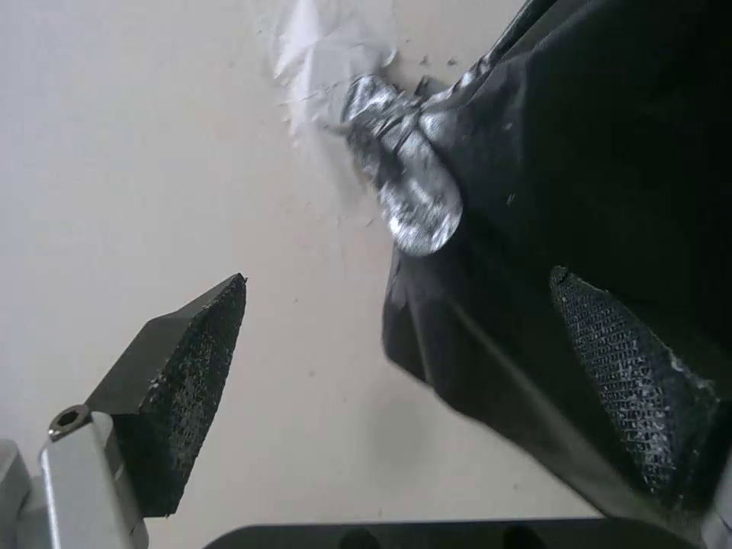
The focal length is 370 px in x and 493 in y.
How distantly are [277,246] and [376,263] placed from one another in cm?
10.2

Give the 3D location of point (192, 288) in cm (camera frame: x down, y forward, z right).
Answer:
(1.4, 41.5, -19.8)

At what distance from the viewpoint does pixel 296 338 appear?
38.2cm

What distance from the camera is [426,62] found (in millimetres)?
234

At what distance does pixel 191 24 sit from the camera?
284 millimetres

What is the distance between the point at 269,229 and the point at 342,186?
0.301ft

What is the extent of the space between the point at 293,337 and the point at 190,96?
194mm

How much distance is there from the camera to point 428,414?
1.139 feet

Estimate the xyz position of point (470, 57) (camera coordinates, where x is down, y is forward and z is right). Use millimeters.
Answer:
(-100, 225, 64)

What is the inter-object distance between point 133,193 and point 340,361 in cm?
26.2

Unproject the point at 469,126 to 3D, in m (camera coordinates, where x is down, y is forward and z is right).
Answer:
(-0.057, 0.190, 0.053)

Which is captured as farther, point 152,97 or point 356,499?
point 356,499

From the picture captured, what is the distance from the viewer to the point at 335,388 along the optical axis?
39.1cm

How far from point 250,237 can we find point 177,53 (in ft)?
0.43

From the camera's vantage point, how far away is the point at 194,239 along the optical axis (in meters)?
0.38

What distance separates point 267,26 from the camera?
0.847ft

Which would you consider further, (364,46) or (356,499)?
(356,499)

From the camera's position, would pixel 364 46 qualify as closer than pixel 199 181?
Yes

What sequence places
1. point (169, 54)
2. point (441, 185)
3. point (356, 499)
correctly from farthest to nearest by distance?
point (356, 499) > point (169, 54) > point (441, 185)

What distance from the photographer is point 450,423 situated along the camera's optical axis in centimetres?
34.0

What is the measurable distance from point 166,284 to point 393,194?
1.073 ft

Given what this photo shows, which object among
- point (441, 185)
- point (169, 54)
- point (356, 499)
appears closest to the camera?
point (441, 185)

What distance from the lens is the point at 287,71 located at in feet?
0.86
